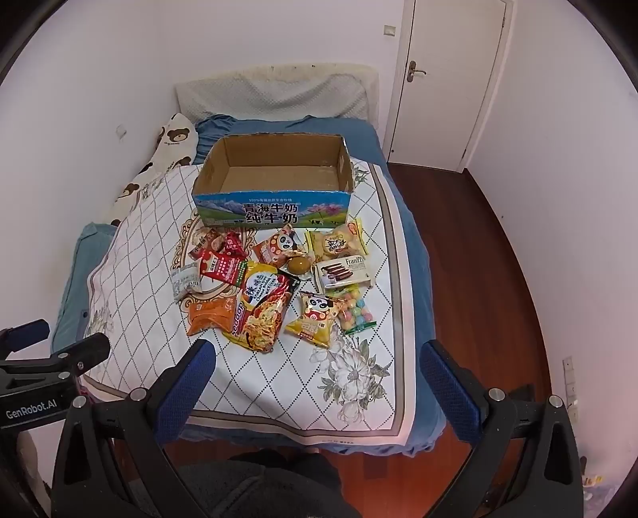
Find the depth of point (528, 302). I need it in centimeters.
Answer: 132.0 centimeters
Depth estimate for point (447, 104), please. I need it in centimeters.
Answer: 148.0 centimeters
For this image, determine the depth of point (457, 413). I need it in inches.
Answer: 3.0 inches
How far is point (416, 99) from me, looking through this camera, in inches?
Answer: 58.6 inches
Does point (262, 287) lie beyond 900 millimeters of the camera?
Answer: no
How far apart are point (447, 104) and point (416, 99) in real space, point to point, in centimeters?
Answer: 29.7 centimeters
